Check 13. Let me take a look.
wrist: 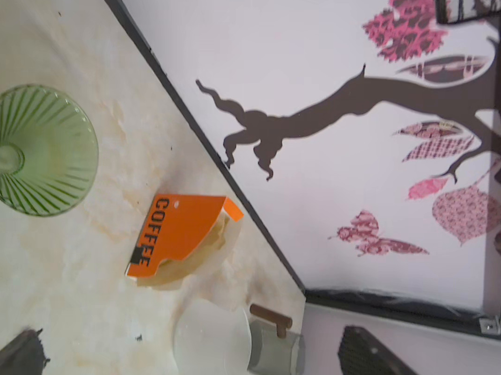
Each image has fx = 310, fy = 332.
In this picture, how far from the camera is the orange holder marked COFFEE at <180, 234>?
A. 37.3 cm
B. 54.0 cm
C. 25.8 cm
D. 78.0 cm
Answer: A
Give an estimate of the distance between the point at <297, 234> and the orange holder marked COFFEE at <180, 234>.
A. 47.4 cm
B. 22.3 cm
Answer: A
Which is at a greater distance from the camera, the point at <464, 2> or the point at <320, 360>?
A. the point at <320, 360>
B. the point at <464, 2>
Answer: A
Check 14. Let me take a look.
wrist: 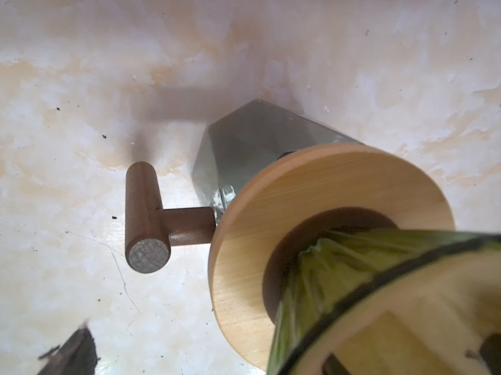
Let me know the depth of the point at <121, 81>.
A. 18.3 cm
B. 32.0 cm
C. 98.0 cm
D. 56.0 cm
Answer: A
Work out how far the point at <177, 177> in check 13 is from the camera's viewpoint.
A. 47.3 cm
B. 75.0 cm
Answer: A
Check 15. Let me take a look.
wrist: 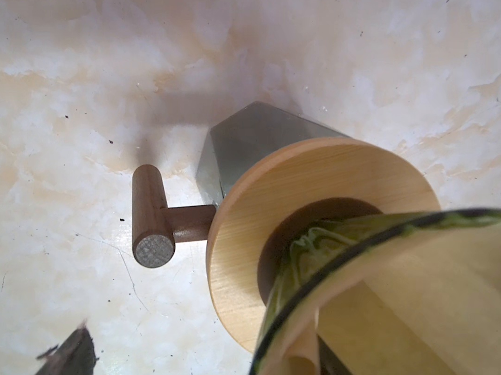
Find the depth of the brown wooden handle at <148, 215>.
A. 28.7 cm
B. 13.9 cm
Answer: B
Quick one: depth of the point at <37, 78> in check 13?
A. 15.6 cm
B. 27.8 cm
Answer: B
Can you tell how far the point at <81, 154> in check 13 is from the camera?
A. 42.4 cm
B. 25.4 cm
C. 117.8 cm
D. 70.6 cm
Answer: B
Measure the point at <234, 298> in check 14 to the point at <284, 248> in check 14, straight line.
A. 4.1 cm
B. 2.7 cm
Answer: B
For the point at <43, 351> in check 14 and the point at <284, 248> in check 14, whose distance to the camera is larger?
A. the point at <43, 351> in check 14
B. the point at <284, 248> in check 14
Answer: A
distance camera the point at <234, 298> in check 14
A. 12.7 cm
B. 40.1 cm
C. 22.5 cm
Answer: A
